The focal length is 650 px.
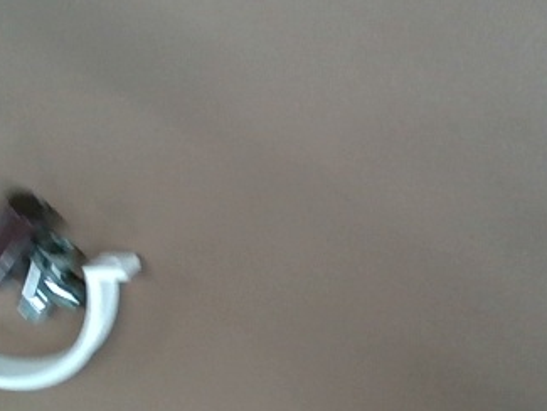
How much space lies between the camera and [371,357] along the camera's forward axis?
410 mm

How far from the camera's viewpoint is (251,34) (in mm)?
358

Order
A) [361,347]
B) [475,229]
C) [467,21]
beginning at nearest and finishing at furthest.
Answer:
[467,21] < [475,229] < [361,347]

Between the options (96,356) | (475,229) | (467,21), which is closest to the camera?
(467,21)

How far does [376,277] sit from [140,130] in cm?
16.4

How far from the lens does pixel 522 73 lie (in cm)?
34.1

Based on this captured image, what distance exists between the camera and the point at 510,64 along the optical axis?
34.0cm

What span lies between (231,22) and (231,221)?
0.373 feet

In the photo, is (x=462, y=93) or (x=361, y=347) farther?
(x=361, y=347)

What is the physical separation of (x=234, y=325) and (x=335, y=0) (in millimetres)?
205

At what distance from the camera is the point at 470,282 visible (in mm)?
382

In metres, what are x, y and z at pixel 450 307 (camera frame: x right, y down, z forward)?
(0.107, 0.062, 0.390)

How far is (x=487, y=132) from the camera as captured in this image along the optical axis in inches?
13.90

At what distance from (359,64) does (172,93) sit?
0.347 feet

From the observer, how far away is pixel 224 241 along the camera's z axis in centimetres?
40.0

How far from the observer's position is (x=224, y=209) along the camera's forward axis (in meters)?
0.394

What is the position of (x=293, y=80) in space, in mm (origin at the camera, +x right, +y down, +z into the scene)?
(11, -68, 362)

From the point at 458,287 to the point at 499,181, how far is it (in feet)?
0.222

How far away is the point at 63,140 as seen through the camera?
0.396 metres

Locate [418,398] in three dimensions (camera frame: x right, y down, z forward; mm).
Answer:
(94, 125, 414)

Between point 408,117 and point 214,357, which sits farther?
point 214,357

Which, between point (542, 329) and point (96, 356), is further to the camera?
point (96, 356)
